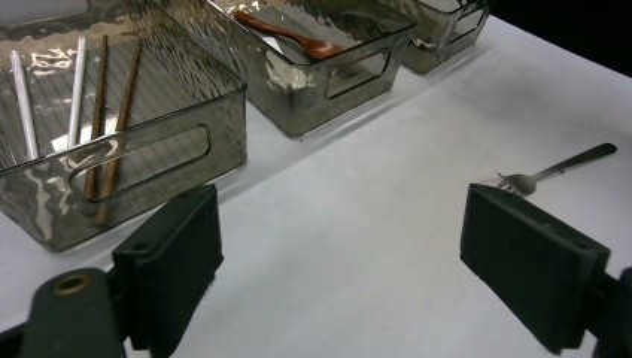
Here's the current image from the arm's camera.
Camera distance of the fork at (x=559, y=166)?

about 0.315 m

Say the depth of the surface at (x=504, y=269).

about 0.082 m

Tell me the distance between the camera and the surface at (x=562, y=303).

about 0.068 m

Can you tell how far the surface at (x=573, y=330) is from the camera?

about 0.068 m

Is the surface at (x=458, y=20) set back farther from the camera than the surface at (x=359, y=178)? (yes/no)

yes

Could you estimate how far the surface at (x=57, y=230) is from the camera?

about 0.195 m

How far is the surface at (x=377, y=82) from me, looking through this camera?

about 0.333 m

